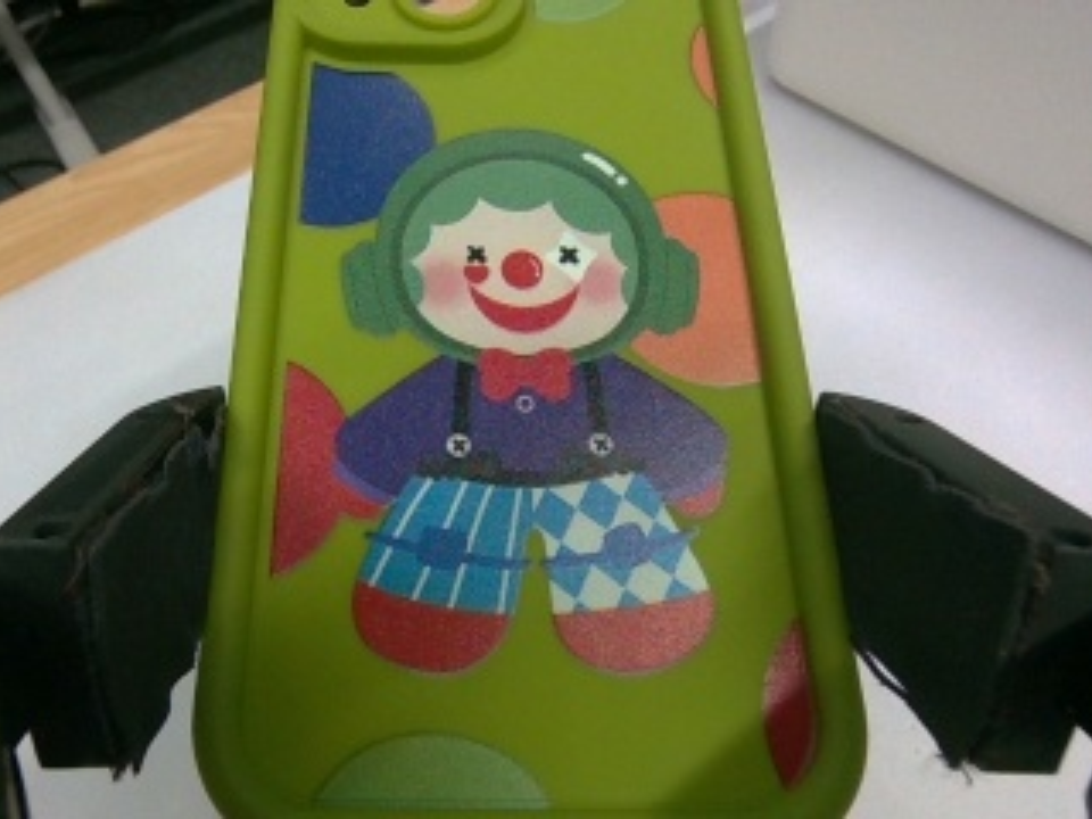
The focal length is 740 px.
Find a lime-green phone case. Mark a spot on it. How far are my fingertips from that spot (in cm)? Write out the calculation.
Where the fingertips would meet: pixel (510, 459), depth ≈ 11.4 cm
Lime-green phone case: pixel (523, 622), depth ≈ 8.1 cm
Ahead = object depth − fingertip depth = 8.1 − 11.4 = -3.3 cm
Right of the fingertips ≈ -0.1 cm
Down from the fingertips ≈ 1.6 cm
Straight-line distance = √(ahead² + right² + down²) = √((-3.3)² + (-0.1)² + 1.6²) = 3.7 cm
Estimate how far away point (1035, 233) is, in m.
0.25
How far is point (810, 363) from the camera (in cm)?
23.0
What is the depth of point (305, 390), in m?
0.09
